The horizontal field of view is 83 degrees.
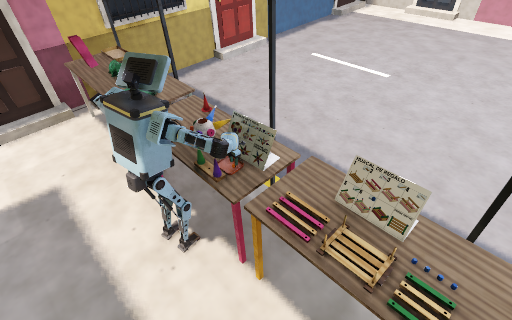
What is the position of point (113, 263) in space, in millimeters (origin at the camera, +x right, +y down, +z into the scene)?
(-1191, 865, 2440)

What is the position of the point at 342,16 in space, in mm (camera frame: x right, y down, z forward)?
(2283, -3788, 7704)

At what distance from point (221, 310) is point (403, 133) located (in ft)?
9.747

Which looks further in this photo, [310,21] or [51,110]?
[310,21]

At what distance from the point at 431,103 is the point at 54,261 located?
4853 mm

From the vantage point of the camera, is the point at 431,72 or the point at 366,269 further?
the point at 431,72

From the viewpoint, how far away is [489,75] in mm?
4777

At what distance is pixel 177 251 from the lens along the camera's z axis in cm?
250.3

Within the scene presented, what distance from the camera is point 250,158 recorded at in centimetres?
211.1

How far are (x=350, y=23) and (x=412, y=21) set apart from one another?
1.494 meters

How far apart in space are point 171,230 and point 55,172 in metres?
1.804

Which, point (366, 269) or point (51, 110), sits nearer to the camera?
point (366, 269)

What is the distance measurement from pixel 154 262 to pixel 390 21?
764.3 cm

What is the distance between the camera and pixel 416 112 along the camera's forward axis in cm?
401.8

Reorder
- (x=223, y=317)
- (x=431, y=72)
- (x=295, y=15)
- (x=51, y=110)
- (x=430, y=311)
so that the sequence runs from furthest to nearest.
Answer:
(x=295, y=15), (x=431, y=72), (x=51, y=110), (x=223, y=317), (x=430, y=311)

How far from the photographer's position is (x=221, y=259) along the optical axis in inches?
95.61

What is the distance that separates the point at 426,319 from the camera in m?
1.230

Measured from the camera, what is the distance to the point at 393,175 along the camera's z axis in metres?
1.535

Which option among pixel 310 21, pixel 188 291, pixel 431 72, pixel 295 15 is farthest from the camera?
pixel 310 21

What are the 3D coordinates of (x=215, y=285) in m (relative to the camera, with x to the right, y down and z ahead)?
(-0.314, 0.972, 2.260)

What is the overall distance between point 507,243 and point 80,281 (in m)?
3.511

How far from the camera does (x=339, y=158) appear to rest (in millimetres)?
3346

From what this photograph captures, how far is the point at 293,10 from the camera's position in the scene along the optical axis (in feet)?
22.497
